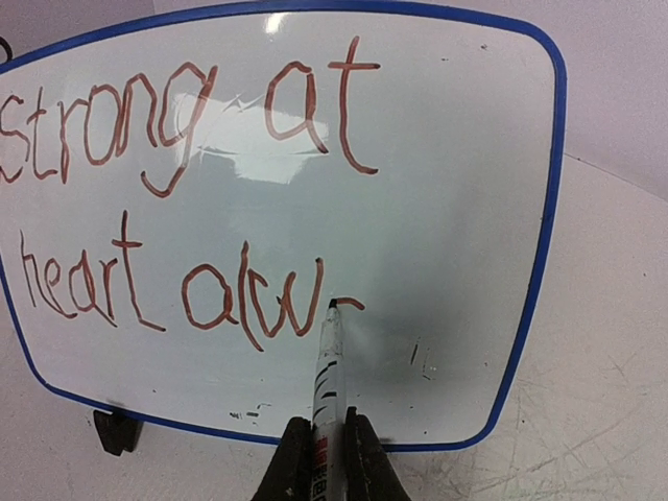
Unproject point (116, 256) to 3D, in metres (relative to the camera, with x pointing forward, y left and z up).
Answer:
(0.150, 0.098, -0.001)

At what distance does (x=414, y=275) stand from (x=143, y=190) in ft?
0.389

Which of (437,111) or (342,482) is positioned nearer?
(342,482)

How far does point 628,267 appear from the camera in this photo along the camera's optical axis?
0.920ft

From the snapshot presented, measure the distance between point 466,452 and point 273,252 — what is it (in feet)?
0.564

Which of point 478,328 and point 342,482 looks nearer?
point 342,482

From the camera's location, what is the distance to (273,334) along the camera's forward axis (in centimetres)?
15.5

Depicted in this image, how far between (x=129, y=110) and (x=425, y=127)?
119 mm

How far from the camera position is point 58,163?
13.7cm

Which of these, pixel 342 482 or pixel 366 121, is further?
pixel 366 121

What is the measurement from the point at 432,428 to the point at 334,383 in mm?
96

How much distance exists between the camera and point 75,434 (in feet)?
0.626

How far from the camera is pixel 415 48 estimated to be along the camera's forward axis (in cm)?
11.3

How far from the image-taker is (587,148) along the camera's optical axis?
41.4cm

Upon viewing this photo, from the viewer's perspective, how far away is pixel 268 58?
11.8 centimetres

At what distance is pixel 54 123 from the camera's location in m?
0.131

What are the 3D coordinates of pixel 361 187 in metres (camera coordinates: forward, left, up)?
(0.132, -0.013, 0.025)
